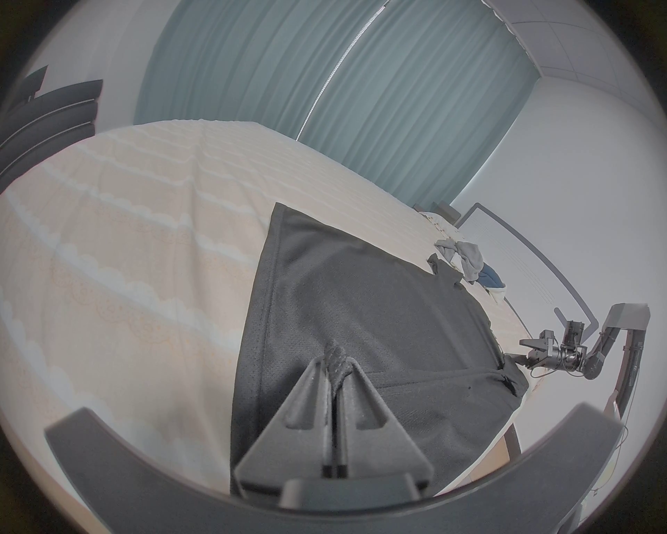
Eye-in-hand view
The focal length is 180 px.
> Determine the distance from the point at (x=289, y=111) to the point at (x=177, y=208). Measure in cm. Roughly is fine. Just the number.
148
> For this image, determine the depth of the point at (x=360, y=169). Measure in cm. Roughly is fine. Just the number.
144
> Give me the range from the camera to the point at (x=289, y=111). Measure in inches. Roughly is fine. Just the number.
43
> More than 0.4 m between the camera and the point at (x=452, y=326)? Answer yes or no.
No.
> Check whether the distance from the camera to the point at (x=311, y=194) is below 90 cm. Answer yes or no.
Yes.
